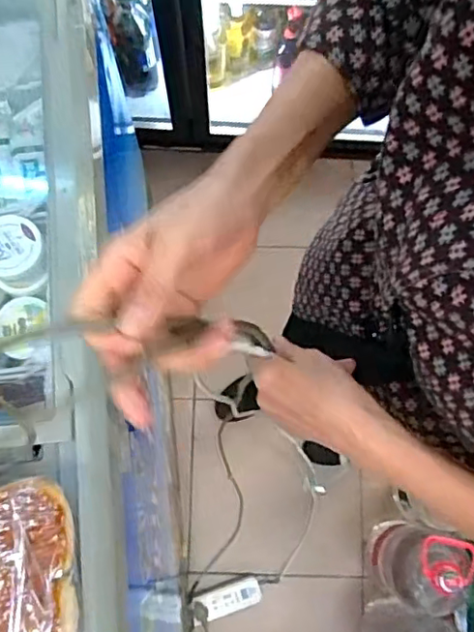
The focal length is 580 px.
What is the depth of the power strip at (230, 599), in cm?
126.4
